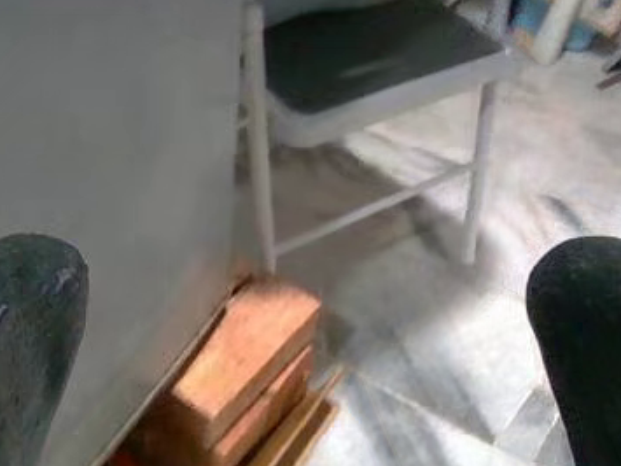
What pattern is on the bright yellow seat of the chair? The chair's seat is not bright yellow; it is dark grey or black.
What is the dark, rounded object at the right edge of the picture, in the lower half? It is one of the gripper's fingers.
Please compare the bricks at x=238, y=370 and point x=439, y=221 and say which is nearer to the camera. the bricks at x=238, y=370
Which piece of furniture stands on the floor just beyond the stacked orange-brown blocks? A chair with a pale frame stands just beyond the blocks.
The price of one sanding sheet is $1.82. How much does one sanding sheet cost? $1.82
